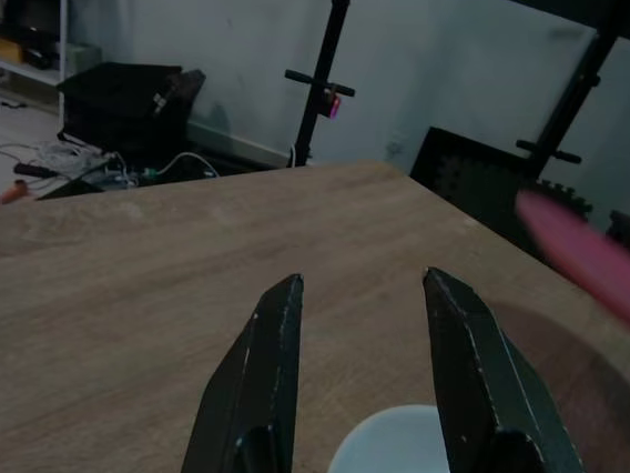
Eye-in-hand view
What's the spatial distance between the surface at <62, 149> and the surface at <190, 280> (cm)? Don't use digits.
one hundred forty-four centimetres
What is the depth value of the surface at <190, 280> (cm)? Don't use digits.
forty-two centimetres
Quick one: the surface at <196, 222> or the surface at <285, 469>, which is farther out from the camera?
the surface at <196, 222>
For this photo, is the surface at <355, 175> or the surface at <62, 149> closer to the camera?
the surface at <355, 175>
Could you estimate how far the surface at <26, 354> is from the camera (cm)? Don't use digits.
thirty-two centimetres
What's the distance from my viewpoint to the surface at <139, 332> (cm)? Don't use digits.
thirty-six centimetres
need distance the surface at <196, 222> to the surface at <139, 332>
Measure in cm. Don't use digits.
seventeen centimetres
